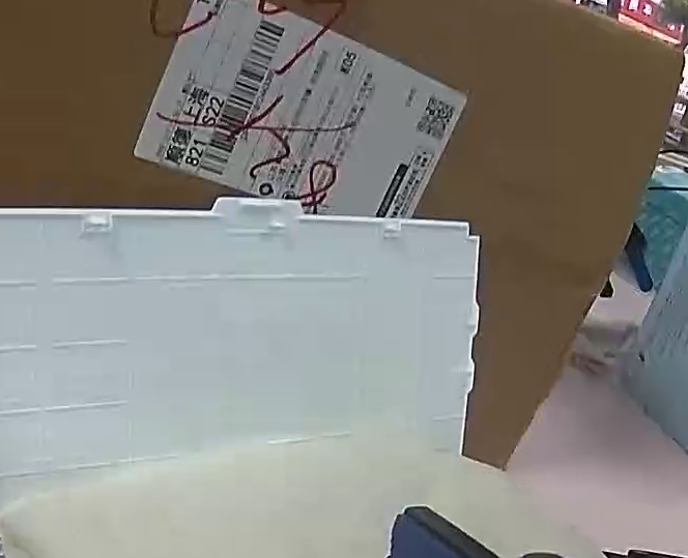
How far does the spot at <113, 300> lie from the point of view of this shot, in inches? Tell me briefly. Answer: The camera is separated from the spot at <113, 300> by 9.1 inches.
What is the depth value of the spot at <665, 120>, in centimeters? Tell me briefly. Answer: The estimated depth of the spot at <665, 120> from the camera is 39.7 centimeters.
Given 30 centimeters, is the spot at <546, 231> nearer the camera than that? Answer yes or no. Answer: No.
